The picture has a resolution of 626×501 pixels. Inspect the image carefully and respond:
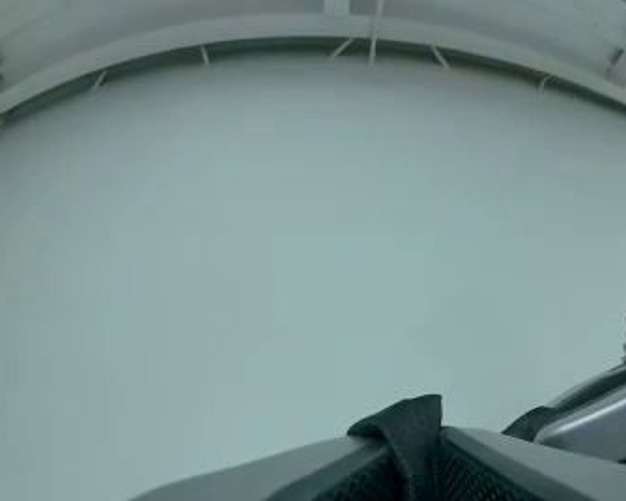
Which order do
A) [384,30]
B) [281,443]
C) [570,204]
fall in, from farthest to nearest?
[384,30] > [570,204] > [281,443]

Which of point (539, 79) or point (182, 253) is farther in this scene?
point (539, 79)

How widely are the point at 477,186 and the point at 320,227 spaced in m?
0.578

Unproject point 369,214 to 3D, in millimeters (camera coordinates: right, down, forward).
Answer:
(163, -112, 853)

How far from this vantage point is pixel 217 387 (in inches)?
25.00

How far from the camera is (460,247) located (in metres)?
0.762

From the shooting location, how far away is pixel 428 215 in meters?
0.834

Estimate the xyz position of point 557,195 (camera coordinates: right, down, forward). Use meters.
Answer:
(0.955, -0.269, 0.858)

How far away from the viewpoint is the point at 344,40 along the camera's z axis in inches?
55.68

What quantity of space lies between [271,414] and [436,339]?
426mm

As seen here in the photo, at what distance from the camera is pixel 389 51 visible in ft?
4.801

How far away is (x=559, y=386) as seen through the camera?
0.495m

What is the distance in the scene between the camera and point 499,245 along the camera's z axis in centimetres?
75.4

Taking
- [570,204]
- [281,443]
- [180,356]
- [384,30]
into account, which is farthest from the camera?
[384,30]

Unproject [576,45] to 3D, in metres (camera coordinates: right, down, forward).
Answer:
(1.601, -1.552, 1.194)

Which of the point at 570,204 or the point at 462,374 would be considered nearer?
the point at 462,374

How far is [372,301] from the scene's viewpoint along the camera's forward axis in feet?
2.306

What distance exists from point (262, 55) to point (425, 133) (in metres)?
1.007

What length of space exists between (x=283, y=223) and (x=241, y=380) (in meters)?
0.437

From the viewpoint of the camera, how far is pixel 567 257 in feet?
2.306

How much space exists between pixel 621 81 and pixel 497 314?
231.3cm

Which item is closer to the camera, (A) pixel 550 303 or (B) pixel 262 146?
(A) pixel 550 303

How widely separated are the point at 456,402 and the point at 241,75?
1.600 meters
